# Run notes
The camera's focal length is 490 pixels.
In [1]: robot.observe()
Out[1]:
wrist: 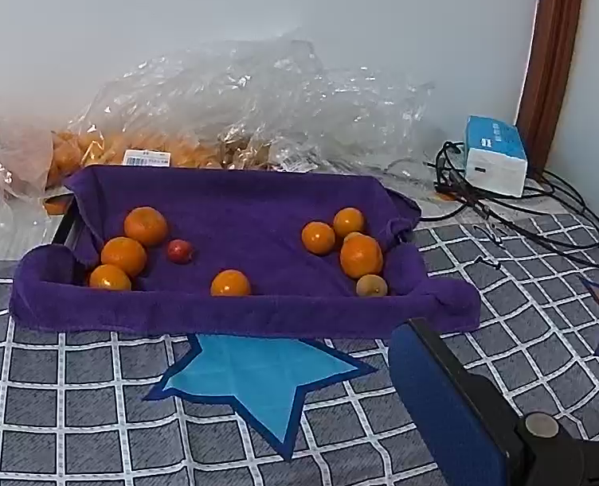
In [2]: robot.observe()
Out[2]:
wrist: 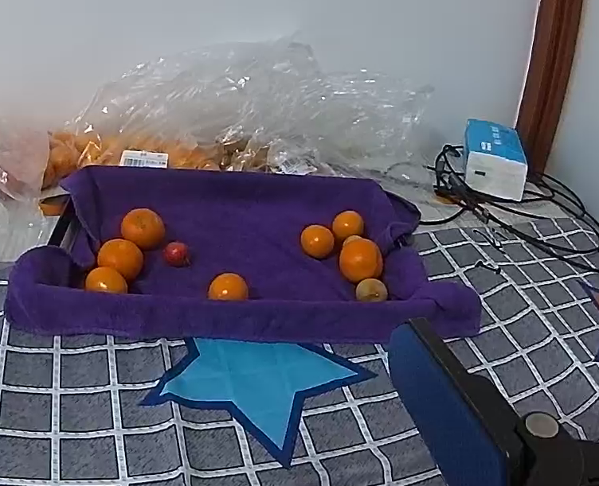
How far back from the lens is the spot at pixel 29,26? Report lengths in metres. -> About 0.493 m.
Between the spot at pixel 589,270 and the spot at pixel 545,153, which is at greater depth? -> The spot at pixel 545,153.
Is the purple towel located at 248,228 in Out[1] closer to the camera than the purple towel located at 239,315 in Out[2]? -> No.
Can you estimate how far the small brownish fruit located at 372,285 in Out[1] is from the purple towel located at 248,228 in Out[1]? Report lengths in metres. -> About 0.146 m.
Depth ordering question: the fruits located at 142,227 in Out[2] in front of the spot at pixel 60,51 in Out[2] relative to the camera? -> Yes.
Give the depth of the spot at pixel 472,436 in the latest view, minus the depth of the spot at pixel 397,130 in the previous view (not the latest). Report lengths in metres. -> -0.552 m.
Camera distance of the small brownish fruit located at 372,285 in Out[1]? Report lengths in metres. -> About 0.419 m.
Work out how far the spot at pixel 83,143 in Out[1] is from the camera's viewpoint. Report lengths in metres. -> About 0.531 m.
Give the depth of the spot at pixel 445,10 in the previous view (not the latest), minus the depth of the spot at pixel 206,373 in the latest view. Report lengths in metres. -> 0.298 m.
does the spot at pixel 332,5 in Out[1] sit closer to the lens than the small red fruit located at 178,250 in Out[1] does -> No.
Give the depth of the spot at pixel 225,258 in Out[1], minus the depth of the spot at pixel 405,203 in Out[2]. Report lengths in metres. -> -0.098 m.
